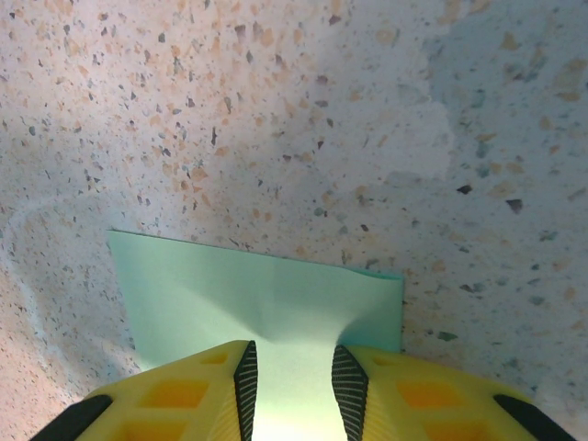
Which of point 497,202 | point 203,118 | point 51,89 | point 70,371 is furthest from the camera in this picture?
point 70,371

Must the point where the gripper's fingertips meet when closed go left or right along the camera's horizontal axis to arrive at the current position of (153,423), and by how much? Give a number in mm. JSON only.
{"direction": "left", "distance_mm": 24}

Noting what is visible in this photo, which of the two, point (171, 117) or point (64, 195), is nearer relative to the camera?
point (171, 117)

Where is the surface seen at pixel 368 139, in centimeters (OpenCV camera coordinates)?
(1.4, -1.6, 7.0)

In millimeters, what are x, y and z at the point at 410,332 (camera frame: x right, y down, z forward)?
(26, 24, 80)

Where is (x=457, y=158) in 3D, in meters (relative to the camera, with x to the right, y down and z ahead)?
(0.029, -0.012, 0.064)

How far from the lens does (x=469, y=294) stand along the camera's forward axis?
0.07 m

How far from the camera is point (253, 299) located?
0.10m

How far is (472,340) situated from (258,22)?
7.8 cm

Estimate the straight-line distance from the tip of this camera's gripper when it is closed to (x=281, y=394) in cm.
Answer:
2.1

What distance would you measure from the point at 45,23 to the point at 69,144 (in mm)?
33

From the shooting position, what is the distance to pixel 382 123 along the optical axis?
0.07m

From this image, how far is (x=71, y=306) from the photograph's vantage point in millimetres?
146

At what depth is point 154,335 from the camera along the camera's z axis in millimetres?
125

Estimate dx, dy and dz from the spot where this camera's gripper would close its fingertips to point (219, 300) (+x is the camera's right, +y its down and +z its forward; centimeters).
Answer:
(-2.3, -1.2, 1.1)

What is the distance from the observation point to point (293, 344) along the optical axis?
97mm

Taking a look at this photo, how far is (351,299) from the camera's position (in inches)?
3.30

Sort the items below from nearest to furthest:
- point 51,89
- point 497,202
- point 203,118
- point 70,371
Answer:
point 497,202 → point 203,118 → point 51,89 → point 70,371

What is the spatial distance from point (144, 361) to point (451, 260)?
0.384ft

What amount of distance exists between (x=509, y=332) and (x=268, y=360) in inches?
2.47

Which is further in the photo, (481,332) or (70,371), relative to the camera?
(70,371)

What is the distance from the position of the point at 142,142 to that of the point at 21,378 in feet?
0.61

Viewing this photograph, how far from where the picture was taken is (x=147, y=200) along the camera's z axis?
4.09 inches

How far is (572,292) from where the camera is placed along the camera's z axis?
6.3 cm

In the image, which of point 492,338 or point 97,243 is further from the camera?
point 97,243

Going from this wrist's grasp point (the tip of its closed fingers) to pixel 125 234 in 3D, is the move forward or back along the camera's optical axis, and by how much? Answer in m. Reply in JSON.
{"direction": "forward", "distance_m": 0.021}
